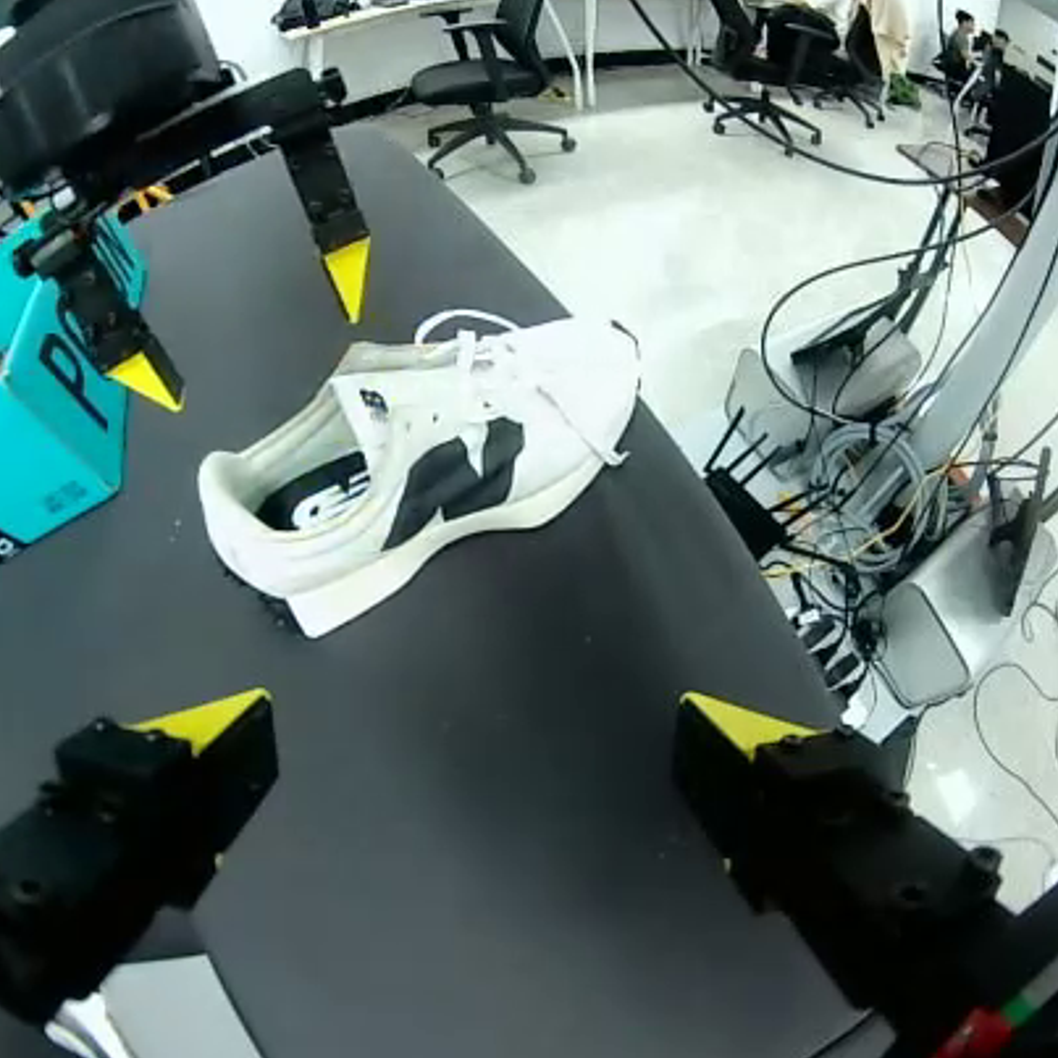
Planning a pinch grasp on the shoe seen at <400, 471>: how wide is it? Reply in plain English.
Just about 0.127 m.
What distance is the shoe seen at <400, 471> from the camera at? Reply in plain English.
Its depth is about 0.271 m.
